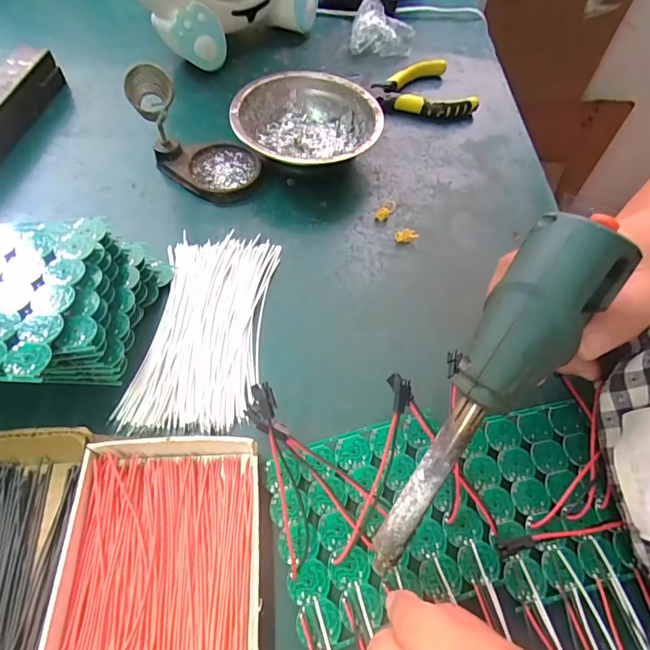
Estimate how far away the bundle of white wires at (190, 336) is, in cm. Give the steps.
Edge pixels: (232, 231), (163, 433)
Physical span: about 14.7 cm
Span in pixels = sqrt((232 - 163)^2 + (433 - 231)^2) = 213 px
Focal length: about 430 px
Depth = focal length * physical span / span in pixels = 430 * 14.7 / 213 = 29.7 cm
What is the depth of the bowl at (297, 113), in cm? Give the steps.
Edge pixels: (229, 119), (384, 119)
Physical span: about 13.9 cm
Span in pixels = 384 - 229 = 155 px
Depth = focal length * physical span / span in pixels = 430 * 13.9 / 155 = 38.6 cm
